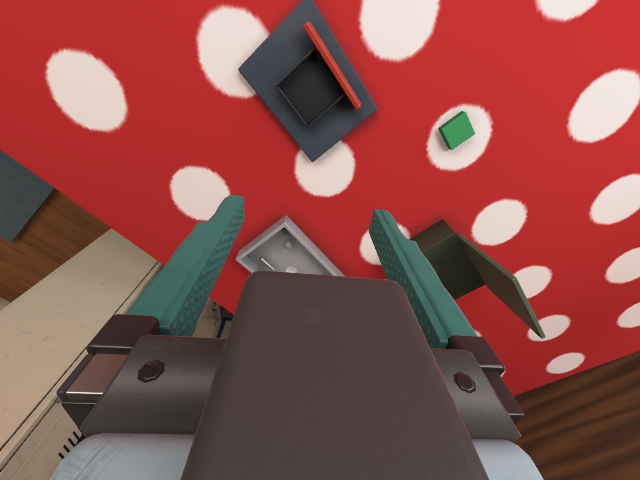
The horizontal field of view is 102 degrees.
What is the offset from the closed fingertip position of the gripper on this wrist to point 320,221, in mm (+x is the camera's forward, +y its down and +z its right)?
(378, -22, 8)

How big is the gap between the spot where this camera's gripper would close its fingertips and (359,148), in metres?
0.347

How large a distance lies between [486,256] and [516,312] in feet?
0.491

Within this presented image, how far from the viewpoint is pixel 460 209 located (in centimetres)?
54.2

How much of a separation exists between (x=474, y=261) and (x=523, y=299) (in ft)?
0.403

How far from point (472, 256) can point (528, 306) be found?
4.73 inches

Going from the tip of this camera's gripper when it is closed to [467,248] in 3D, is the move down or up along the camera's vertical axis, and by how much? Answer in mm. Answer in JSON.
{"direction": "down", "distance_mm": 32}

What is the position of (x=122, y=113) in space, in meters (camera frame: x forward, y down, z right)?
(0.429, -0.208, -0.325)

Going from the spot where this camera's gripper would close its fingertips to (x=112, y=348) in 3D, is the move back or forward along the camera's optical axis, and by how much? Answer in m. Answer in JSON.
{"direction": "back", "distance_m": 0.104}

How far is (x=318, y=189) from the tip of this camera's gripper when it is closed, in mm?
351

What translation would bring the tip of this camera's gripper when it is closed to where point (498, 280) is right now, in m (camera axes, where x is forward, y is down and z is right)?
(0.271, 0.085, 0.307)

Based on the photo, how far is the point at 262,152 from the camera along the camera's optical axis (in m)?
0.469

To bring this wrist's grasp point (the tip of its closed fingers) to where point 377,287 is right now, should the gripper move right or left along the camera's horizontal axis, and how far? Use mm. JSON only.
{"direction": "right", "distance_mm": 18}

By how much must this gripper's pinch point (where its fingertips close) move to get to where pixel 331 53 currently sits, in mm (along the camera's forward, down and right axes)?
(219, -260, 24)

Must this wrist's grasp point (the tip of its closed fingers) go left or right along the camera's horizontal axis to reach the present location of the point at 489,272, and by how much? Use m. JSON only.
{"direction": "right", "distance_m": 0.304}

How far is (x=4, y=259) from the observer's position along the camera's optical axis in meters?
1.480

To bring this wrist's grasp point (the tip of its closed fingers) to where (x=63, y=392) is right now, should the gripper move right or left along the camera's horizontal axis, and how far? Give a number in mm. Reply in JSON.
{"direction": "left", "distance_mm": 48}

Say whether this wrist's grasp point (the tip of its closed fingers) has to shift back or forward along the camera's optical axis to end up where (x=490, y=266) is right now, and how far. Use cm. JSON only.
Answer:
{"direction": "forward", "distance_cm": 25.6}

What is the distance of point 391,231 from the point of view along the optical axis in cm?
14.1

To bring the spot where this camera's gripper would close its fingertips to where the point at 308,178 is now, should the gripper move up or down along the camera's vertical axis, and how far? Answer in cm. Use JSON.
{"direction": "up", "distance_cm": 10.1}
